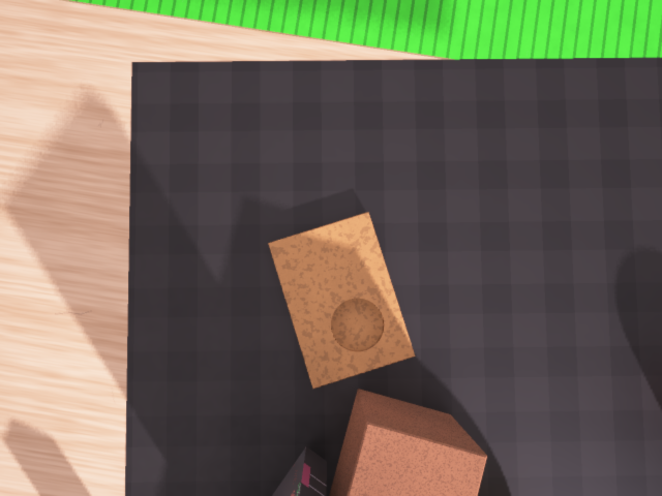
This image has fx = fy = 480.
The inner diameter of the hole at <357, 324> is 3cm.
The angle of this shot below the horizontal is 86 deg.
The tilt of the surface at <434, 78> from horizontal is 0 deg.
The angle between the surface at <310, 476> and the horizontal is 90 deg.
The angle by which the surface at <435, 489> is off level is 0 deg.
